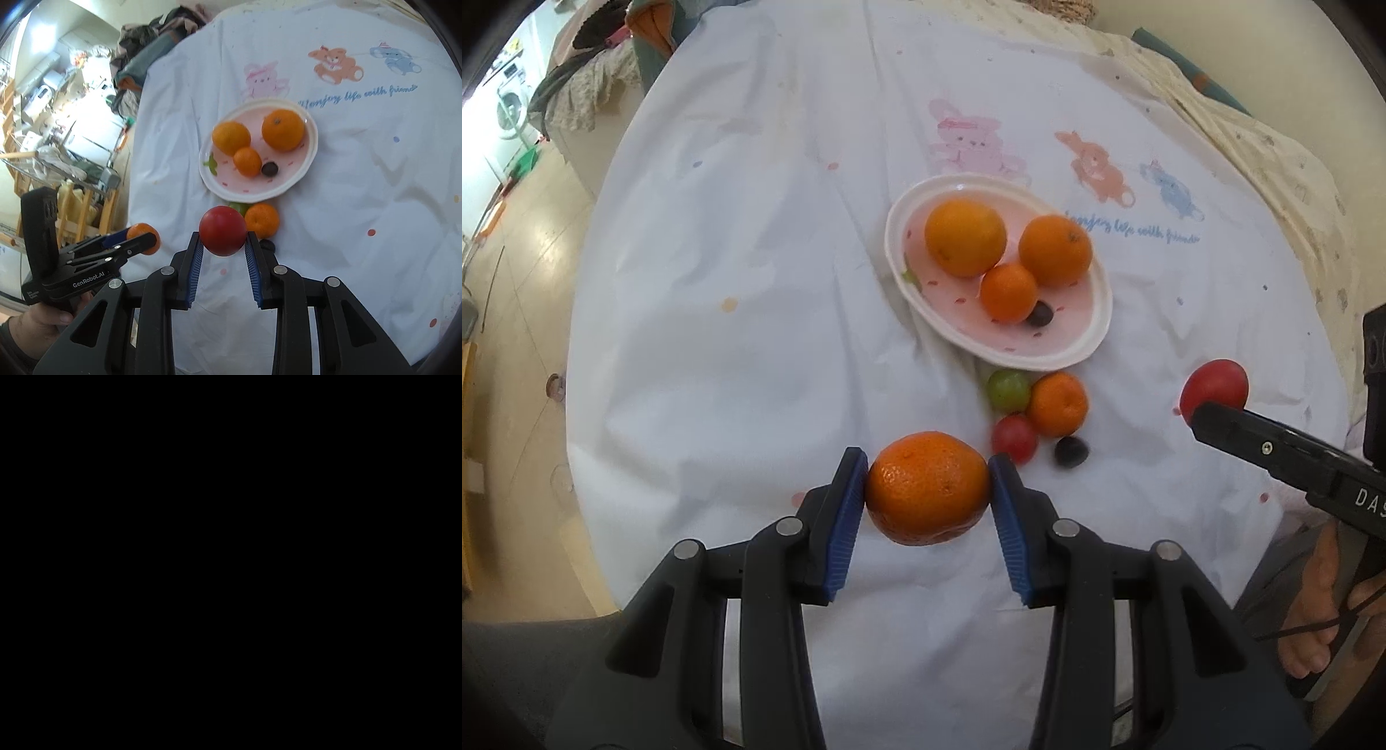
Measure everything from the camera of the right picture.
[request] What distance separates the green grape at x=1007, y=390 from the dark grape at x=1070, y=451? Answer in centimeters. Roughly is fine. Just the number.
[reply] 6
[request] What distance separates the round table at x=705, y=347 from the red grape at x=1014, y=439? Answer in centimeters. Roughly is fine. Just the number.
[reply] 20
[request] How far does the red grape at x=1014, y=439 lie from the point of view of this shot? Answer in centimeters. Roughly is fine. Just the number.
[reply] 21
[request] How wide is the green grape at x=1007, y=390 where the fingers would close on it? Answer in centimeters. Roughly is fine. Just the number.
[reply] 3
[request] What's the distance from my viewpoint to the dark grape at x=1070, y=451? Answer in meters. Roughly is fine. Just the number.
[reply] 0.23
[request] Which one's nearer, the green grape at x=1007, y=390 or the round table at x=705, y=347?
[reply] round table
